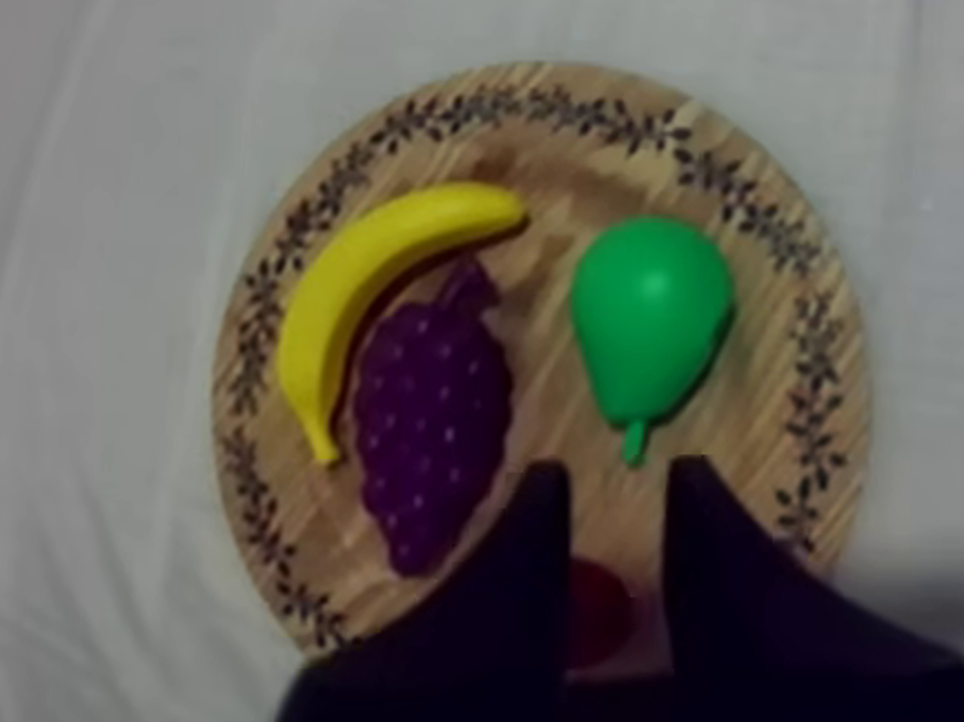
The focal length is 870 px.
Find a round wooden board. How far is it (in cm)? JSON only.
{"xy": [809, 339], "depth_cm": 35.7}
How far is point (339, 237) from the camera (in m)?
0.39
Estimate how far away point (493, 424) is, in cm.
37.3
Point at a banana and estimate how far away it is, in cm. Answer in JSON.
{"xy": [370, 286], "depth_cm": 39.6}
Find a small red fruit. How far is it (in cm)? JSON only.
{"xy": [599, 609], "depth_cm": 33.6}
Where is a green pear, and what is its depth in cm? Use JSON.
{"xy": [655, 319], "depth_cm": 32.9}
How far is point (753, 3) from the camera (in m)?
0.40
